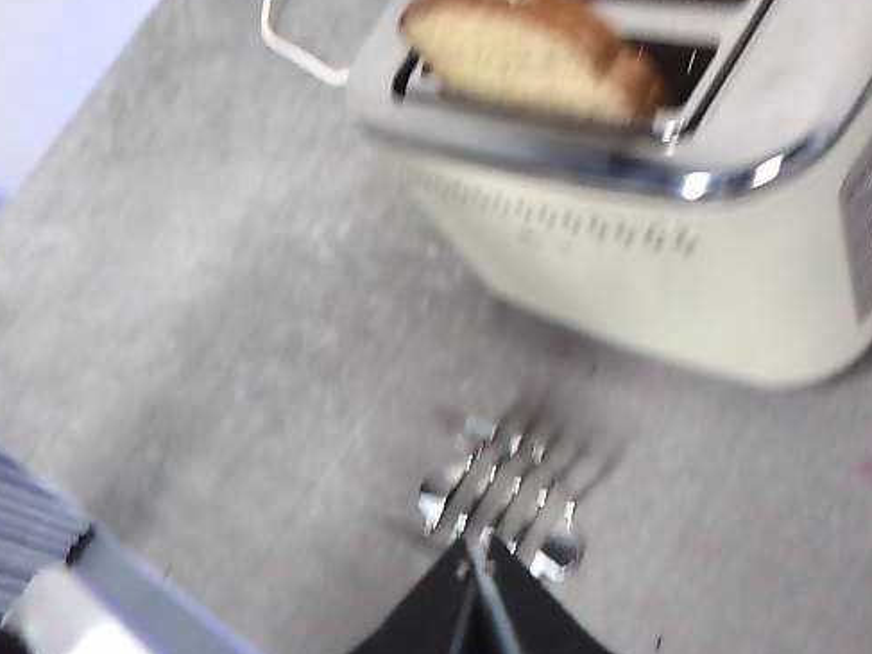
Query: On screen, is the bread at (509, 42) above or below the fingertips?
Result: In the photo, the bread at (509, 42) is above the fingertips.
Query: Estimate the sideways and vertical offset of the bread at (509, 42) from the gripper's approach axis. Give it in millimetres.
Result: It's 11 millimetres right and 88 millimetres up in the gripper's frame.
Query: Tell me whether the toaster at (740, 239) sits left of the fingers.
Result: No.
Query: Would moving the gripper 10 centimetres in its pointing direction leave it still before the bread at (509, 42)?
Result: Yes.
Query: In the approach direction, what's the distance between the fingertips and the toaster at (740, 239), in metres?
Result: 0.198 metres from the fingertips.
